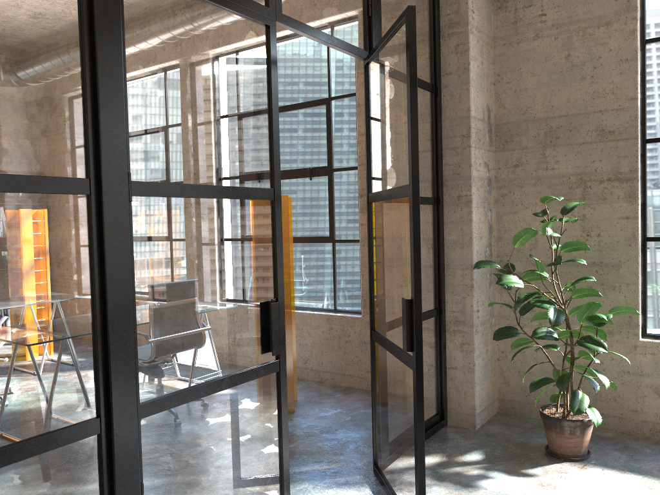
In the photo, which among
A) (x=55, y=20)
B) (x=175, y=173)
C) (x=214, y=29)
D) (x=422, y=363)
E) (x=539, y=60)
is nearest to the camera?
(x=55, y=20)

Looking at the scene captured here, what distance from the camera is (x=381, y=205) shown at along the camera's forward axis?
9.61 feet

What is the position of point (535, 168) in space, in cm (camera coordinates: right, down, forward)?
(143, -55, 397)

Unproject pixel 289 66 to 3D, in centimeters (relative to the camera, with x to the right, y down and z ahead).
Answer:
(-37, -167, 526)

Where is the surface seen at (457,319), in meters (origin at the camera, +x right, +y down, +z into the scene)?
(0.87, 0.49, 3.89)

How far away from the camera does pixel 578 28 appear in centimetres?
377

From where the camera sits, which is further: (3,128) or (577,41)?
(577,41)

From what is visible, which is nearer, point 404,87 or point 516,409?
point 404,87

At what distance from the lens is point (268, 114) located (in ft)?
8.15

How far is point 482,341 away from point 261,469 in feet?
6.67

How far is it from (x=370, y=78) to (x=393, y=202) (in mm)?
779

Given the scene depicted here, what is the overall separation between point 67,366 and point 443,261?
2704 mm

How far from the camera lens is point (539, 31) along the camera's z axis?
3915mm

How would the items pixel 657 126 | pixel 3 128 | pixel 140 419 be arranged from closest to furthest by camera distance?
1. pixel 3 128
2. pixel 140 419
3. pixel 657 126

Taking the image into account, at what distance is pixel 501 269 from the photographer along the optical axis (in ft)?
11.8

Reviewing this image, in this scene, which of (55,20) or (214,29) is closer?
(55,20)

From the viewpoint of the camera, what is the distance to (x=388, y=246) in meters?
2.82

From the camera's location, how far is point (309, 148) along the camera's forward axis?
17.0 feet

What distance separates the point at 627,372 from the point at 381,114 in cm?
238

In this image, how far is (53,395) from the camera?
5.57ft

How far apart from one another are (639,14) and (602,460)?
8.96 ft

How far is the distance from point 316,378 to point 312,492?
2148mm

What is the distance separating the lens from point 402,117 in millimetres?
2529
